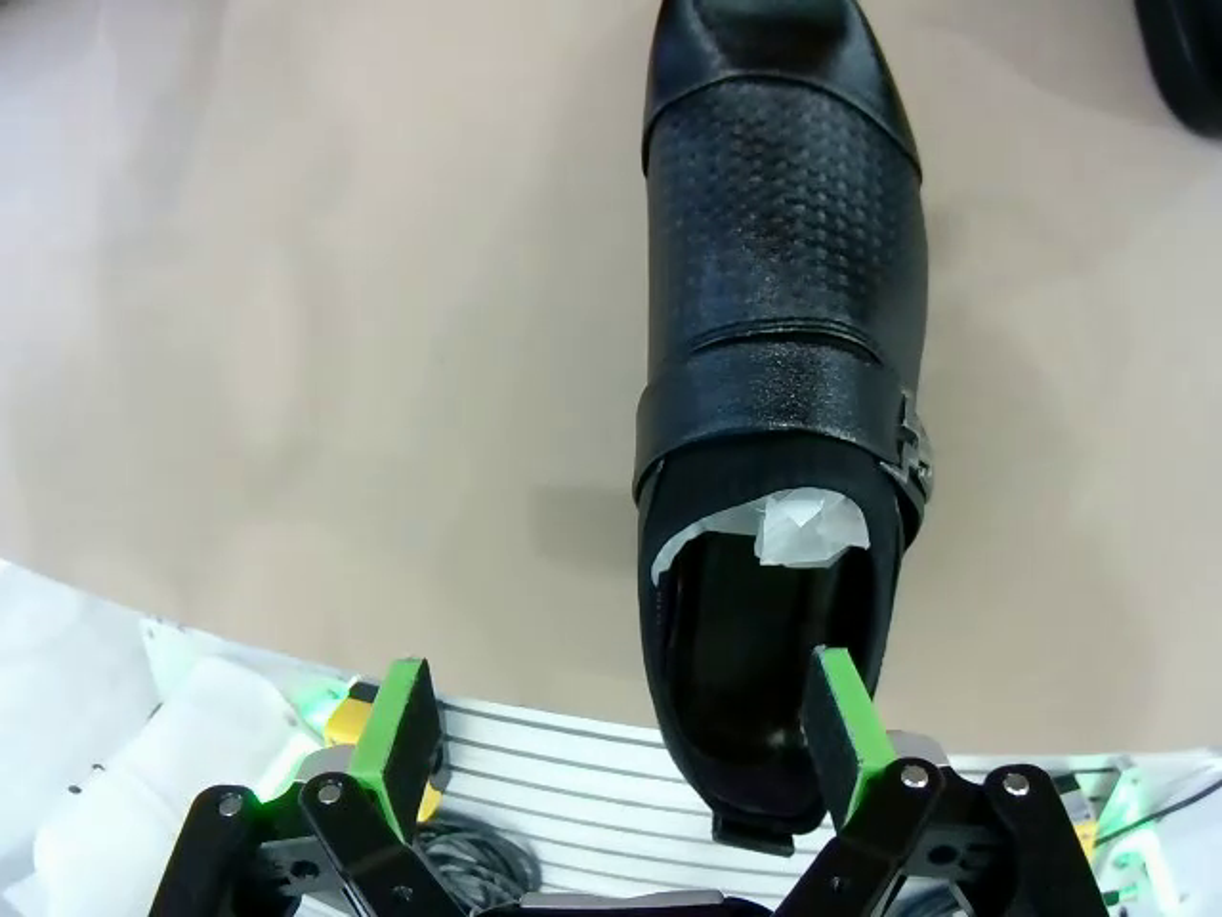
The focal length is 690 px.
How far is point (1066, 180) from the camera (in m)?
0.188
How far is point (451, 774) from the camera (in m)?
0.500
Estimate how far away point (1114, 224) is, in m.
0.187
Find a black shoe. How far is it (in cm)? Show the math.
Pixel: (783, 170)
Endpoints: (638, 426), (919, 426)
Size in pixels = 919 - 638 = 281 px
Physical size ≈ 6.8 cm
Distance from the camera = focal length × physical size / size in pixels = 690 × 6.8 / 281 = 16.7 cm
